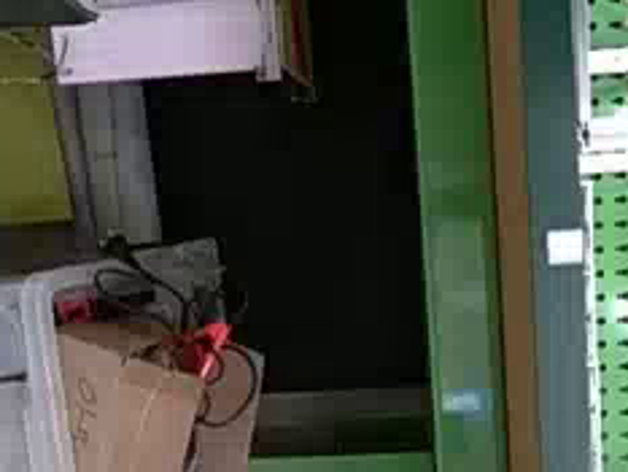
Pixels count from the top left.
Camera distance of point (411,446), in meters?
around 1.145 meters

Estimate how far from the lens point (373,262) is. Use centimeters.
around 128.2 centimeters

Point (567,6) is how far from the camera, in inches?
around 12.4 inches

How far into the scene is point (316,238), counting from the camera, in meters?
around 1.295 meters

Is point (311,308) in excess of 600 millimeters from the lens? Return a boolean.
true

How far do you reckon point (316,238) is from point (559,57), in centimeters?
around 99.1 centimeters

